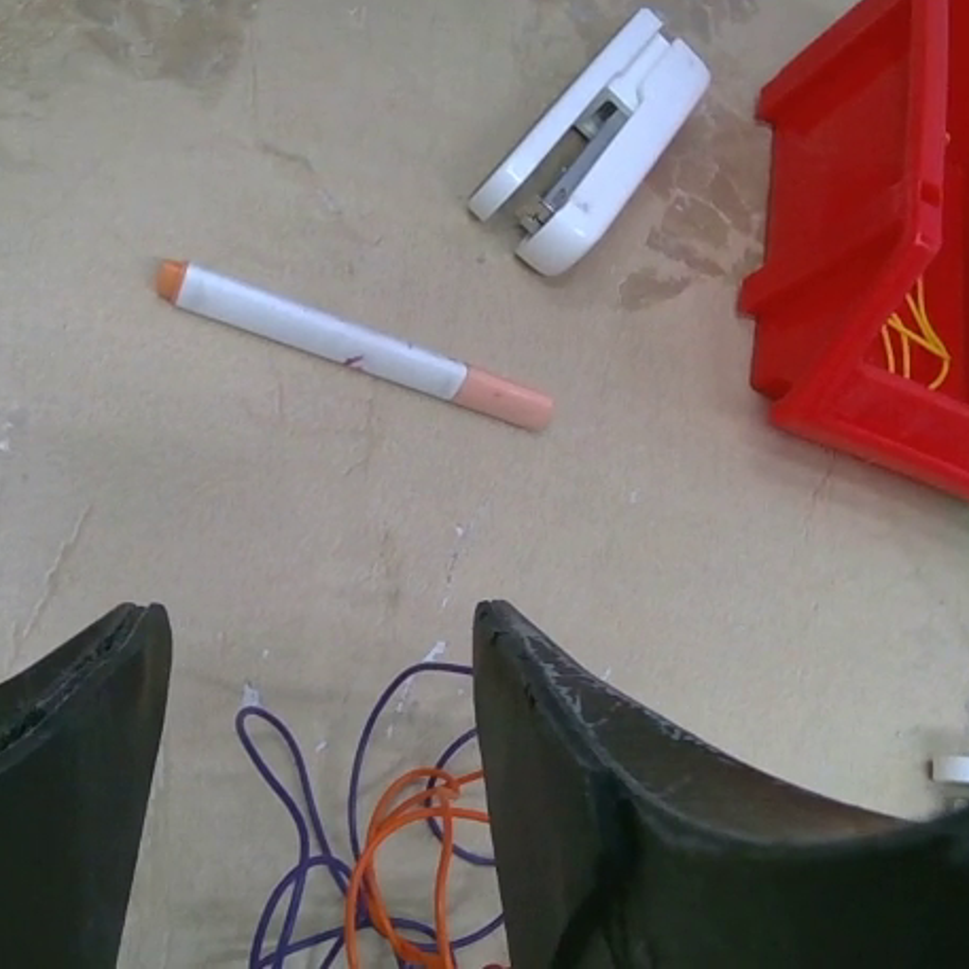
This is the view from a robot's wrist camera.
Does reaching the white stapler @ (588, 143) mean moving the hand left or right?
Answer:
right
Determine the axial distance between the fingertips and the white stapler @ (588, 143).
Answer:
around 19.7 cm
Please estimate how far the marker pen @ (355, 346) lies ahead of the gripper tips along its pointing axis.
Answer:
around 12.2 cm
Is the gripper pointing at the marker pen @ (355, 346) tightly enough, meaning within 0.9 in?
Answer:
no
